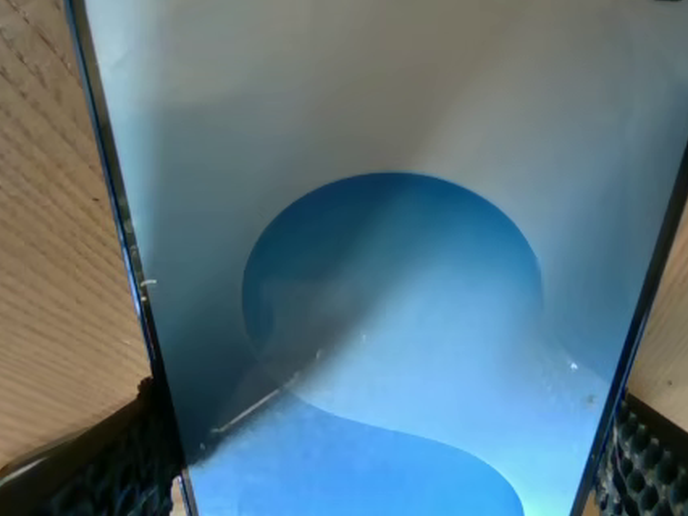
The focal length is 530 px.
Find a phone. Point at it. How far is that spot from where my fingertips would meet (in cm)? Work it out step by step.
Where the fingertips would meet: pixel (385, 424), depth ~ 9.5 cm
Phone: pixel (402, 122), depth ~ 6.7 cm
Forward = object depth - fingertip depth = 6.7 - 9.5 = -2.8 cm
Right of the fingertips ~ 0.3 cm
Down from the fingertips ~ -4.8 cm
Distance = sqrt(forward**2 + right**2 + down**2) = sqrt((-2.8)**2 + 0.3**2 + (-4.8)**2) = 5.6 cm
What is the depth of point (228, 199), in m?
0.071
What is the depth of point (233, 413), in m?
0.087
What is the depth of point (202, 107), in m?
0.066
